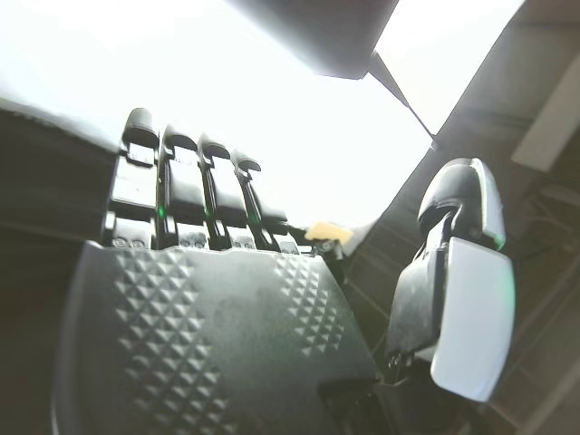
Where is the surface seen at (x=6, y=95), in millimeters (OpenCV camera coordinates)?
(-316, -155, 310)

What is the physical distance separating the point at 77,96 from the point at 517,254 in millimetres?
2375

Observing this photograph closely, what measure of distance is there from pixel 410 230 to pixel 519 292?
0.802 meters

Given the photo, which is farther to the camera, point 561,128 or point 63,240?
point 561,128

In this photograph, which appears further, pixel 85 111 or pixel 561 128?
pixel 561 128

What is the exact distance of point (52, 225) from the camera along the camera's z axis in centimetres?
52.5

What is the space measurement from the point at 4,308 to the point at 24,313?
0.026m

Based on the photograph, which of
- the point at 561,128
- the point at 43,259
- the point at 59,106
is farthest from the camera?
the point at 561,128

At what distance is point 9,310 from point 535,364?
2.468 m

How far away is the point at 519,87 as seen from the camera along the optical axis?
1.910 m

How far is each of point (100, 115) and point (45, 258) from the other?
0.306 metres

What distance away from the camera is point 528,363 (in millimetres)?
1856

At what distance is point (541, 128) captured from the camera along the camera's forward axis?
5.345 ft

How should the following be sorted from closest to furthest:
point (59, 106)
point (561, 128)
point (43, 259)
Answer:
point (59, 106), point (43, 259), point (561, 128)

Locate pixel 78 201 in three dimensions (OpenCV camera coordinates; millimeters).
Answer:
(-415, -70, 556)

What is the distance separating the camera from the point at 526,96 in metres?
1.880

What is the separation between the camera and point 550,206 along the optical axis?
5.996 feet

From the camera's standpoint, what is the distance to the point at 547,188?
6.041ft

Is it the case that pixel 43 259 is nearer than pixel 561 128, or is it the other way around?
pixel 43 259

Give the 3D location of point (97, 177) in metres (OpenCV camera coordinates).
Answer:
(-0.387, -0.119, 0.569)

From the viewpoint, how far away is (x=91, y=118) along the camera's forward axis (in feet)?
1.209

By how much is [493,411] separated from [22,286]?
7.882 feet

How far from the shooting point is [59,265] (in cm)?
52.6
